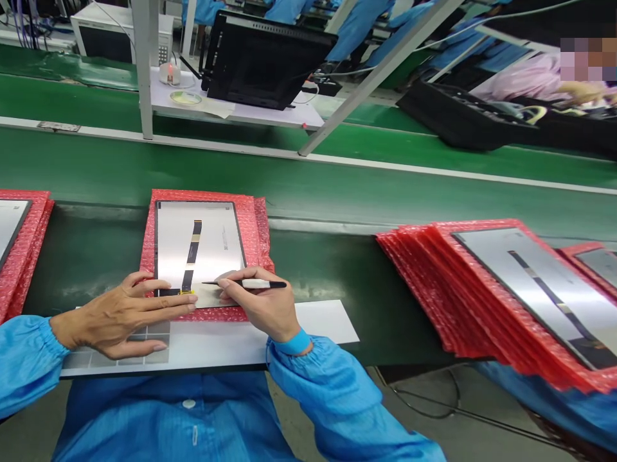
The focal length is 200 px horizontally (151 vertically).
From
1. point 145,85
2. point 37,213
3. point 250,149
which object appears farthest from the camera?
point 250,149

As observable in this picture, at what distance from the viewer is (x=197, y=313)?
26.9cm

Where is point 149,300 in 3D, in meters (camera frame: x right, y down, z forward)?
(-0.185, 0.125, 0.212)

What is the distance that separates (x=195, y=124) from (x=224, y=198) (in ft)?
1.961

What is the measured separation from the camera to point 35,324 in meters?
0.128

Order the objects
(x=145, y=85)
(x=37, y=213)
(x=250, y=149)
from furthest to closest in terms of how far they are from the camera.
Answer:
(x=250, y=149) > (x=145, y=85) > (x=37, y=213)

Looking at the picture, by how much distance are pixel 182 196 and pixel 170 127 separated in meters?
0.602

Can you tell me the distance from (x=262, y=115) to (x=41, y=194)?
1.892 feet

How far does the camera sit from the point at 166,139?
456mm

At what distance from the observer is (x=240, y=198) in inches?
15.73

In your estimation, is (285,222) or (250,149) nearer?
(285,222)

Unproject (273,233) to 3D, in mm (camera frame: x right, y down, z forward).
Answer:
(-65, 8, 480)

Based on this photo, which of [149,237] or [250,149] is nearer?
[149,237]

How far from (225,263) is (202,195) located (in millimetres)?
175

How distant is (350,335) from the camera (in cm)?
44.6

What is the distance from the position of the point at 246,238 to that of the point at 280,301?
0.483ft

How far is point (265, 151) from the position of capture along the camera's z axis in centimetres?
63.6

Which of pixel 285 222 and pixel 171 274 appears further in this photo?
pixel 285 222

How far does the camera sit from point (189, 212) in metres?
0.320

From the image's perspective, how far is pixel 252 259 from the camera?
35.8cm

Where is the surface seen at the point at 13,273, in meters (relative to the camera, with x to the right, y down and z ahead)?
(-0.342, 0.079, 0.120)

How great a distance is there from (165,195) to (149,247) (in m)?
0.134

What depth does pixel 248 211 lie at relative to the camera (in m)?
0.396
